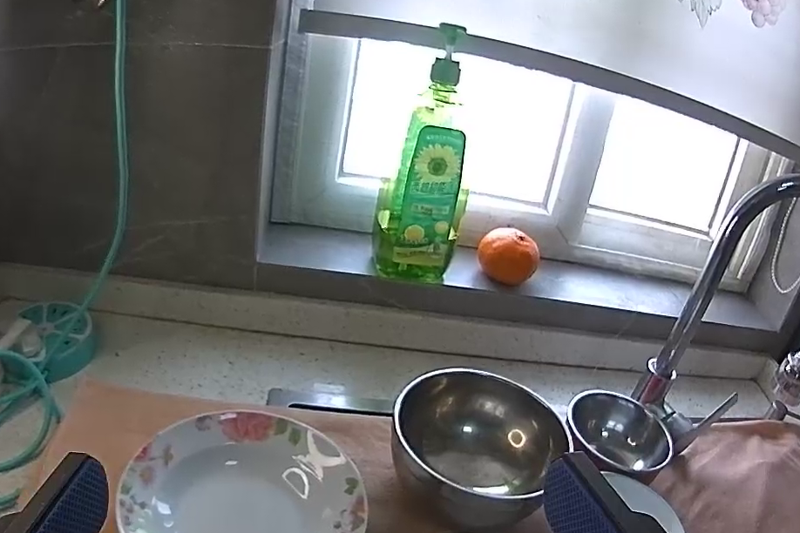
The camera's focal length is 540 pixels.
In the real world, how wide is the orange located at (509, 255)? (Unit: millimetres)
74
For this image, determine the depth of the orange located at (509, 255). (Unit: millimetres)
597
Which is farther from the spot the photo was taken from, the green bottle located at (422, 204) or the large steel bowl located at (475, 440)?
green bottle
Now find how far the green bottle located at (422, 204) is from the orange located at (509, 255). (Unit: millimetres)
133
